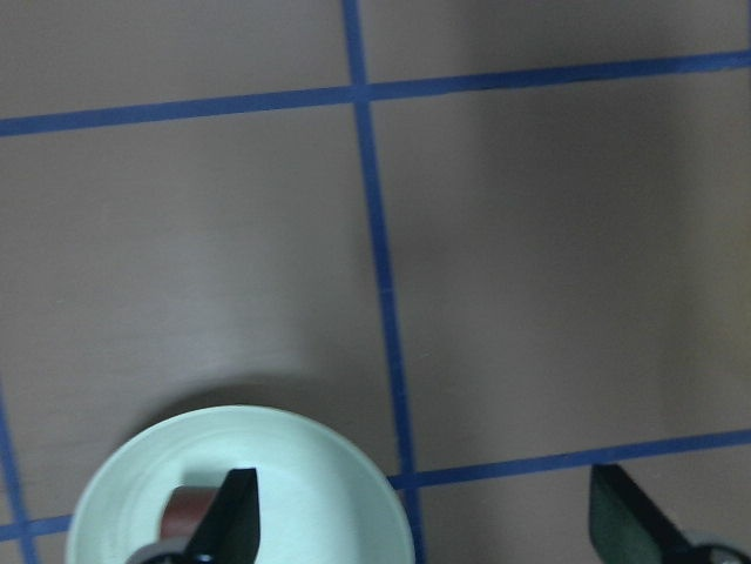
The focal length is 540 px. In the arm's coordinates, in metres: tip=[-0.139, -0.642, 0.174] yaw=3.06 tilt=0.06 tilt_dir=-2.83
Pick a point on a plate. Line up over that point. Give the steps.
Plate: pixel (293, 470)
Going straight down, the gripper lands at: (383, 353)
Gap right in the image ≈ -0.056 m
Gap up in the image ≈ -0.071 m
Image right, in the arm's axes = (cos(yaw), sin(yaw)) = (cos(3.06), sin(3.06)) = (-0.997, 0.082)
Image up, in the arm's axes = (-sin(yaw), cos(yaw)) = (-0.082, -0.997)
Move = gap right · image right + gap up · image up = -0.056 · (-0.997, 0.082) + (-0.071) · (-0.082, -0.997) = (0.062, 0.066) m
Goal = tip + move = (-0.139, -0.642) + (0.062, 0.066) = (-0.077, -0.576) m
Length of the move = √(0.062² + 0.066²) = 0.091 m
Lined up before the move (within 0.02 m)? 0.091 ≥ 0.02, so no
